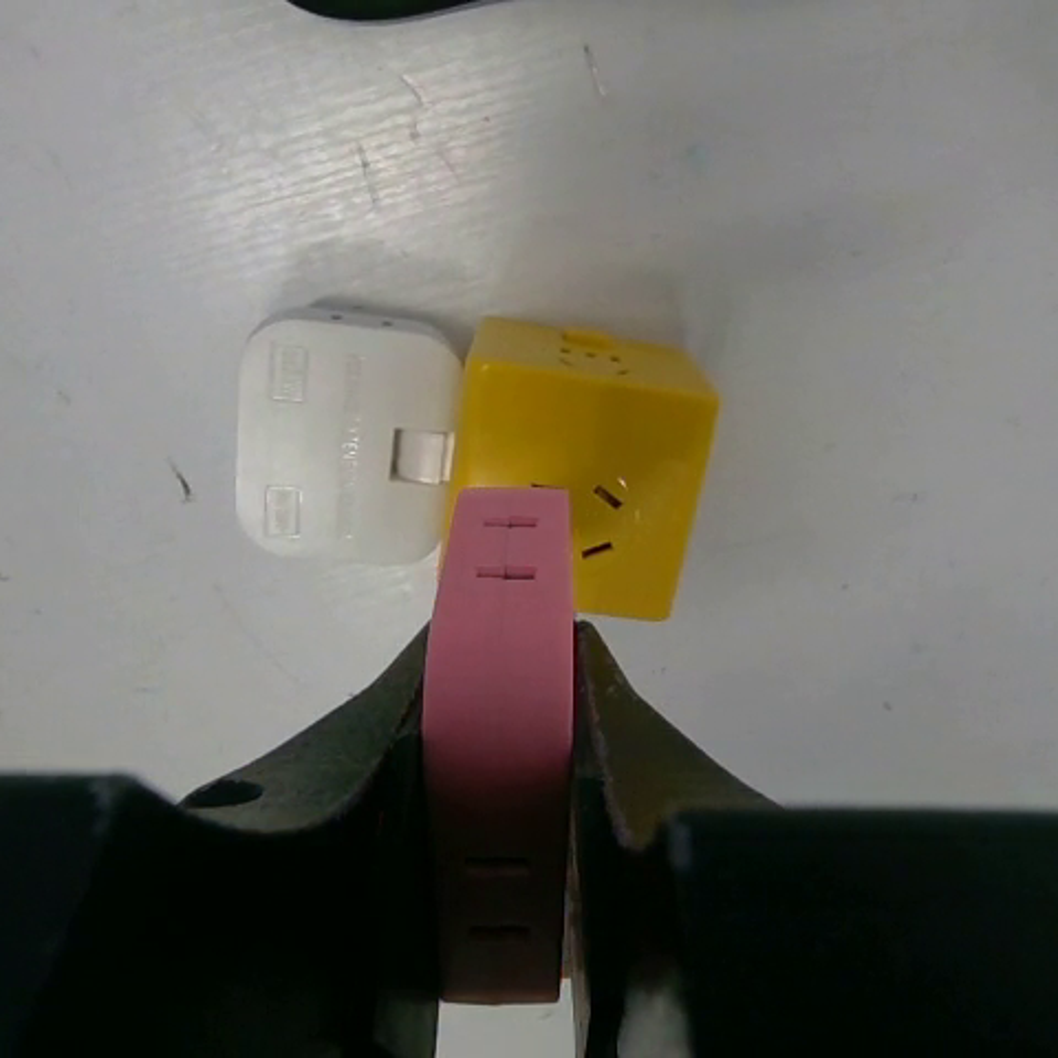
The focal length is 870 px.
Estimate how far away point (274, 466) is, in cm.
22.3
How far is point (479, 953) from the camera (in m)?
0.105
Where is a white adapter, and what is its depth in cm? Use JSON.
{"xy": [347, 408], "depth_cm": 22.0}
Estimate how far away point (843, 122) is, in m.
0.225
